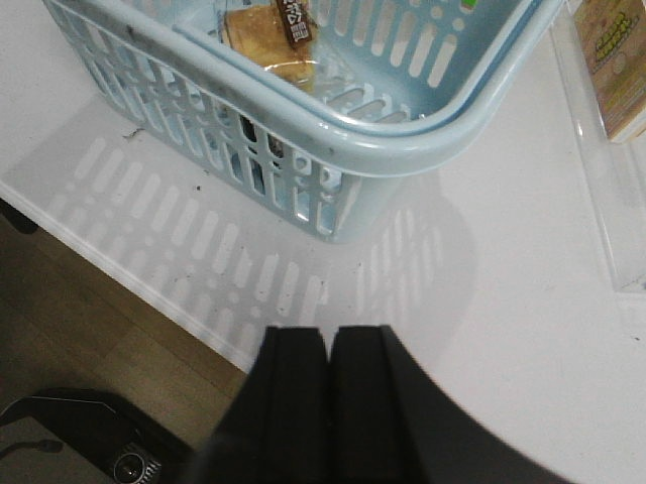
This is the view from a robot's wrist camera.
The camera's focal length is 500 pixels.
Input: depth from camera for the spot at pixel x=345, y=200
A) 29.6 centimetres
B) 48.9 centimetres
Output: A) 29.6 centimetres
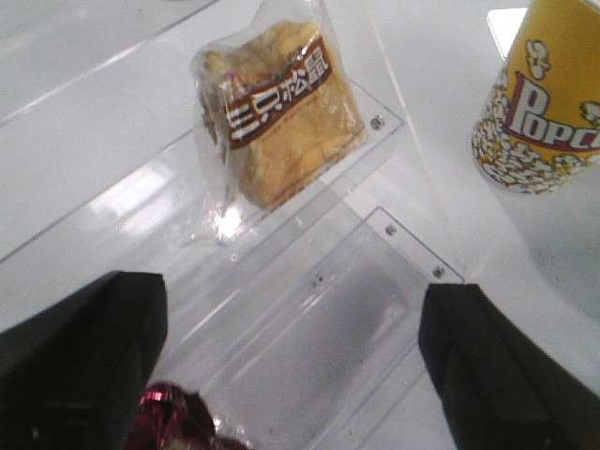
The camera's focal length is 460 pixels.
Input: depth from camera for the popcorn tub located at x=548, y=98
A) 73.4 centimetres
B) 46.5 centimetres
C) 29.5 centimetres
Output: C) 29.5 centimetres
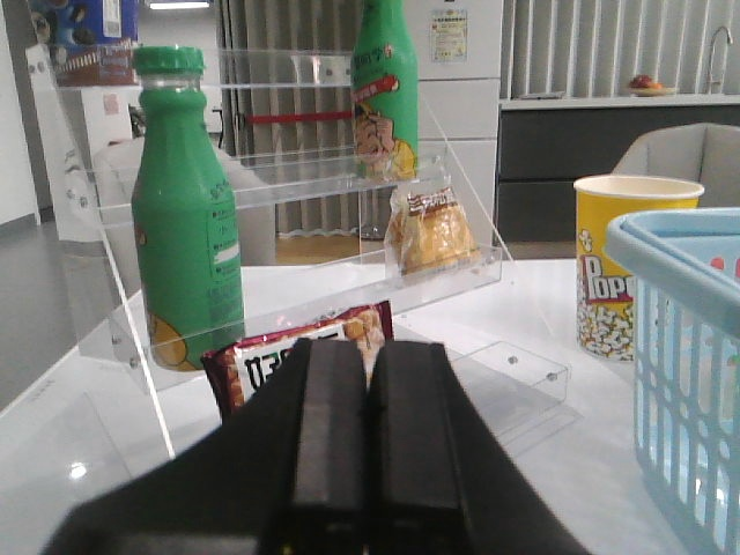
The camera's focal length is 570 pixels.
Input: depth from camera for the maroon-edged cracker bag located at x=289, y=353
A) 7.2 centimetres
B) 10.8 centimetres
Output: B) 10.8 centimetres
